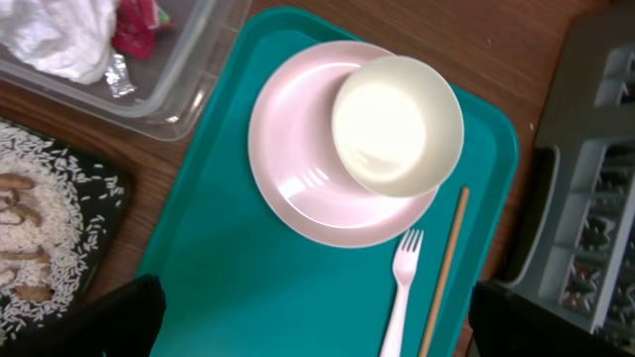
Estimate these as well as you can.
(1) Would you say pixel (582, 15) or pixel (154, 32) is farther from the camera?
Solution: Pixel (582, 15) is deeper.
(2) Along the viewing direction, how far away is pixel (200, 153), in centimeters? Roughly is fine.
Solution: About 28 centimetres.
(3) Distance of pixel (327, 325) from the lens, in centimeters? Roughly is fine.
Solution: I'd estimate 31 centimetres.
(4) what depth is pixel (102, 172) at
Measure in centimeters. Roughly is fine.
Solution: About 27 centimetres.
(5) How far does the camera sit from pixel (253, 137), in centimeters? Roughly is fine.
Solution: The camera is 28 centimetres from pixel (253, 137).
